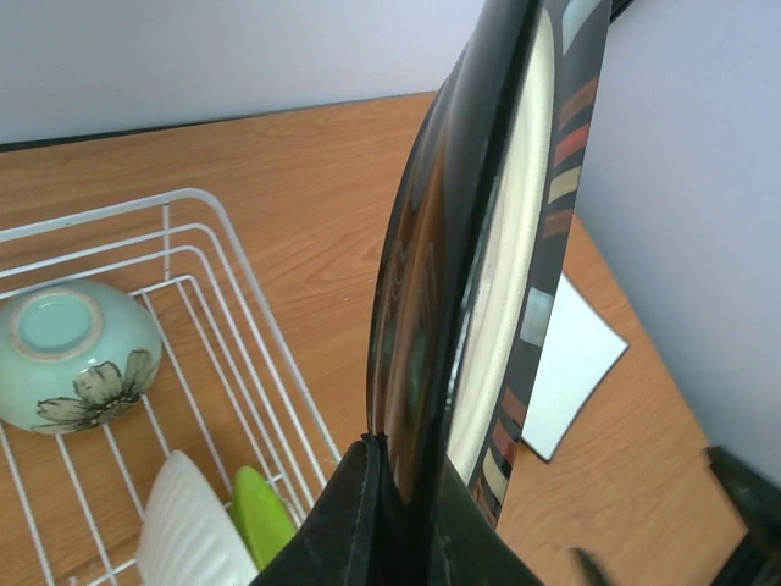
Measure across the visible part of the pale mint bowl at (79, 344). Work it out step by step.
Actual span ≈ 10.7 cm
Edge pixels: (81, 281), (81, 430)
Span in pixels = 430 - 281 = 149 px
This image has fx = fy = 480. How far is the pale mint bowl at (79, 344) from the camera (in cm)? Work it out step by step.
Depth = focal length · actual span / span in pixels = 480 · 10.7 / 149 = 34.5 cm
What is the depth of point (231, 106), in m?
0.504
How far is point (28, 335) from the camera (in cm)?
30.8
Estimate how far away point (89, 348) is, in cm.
32.0
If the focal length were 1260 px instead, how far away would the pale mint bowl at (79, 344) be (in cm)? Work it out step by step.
Depth = focal length · actual span / span in pixels = 1260 · 10.7 / 149 = 90.5 cm
